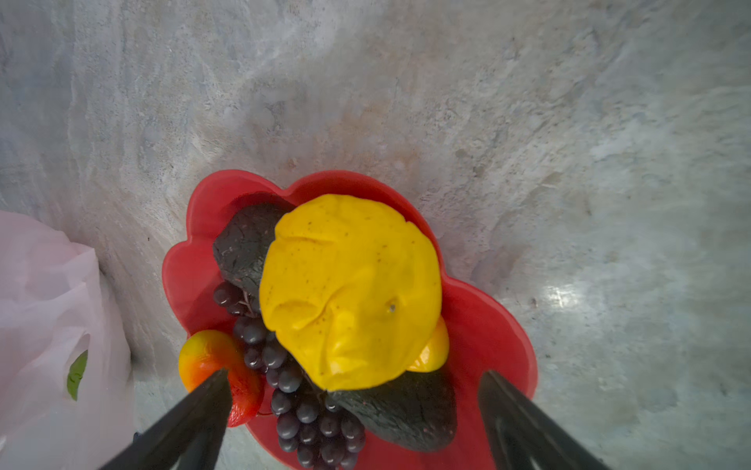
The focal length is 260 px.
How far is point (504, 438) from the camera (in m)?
0.076
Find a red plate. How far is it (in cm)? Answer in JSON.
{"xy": [487, 325], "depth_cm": 13.5}
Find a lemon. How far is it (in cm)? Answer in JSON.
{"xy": [349, 293], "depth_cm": 8.0}
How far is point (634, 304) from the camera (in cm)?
14.1
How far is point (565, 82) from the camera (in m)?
0.119
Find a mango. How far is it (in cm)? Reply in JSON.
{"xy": [207, 353], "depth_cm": 19.5}
